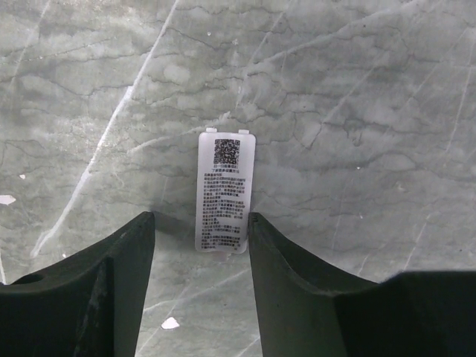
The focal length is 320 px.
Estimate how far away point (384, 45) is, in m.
0.124
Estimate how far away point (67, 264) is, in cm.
8.6
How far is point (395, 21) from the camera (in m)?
0.121
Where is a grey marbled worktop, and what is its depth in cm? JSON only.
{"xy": [374, 111], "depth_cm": 13.5}
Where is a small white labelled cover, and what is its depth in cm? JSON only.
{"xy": [225, 178], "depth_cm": 14.5}
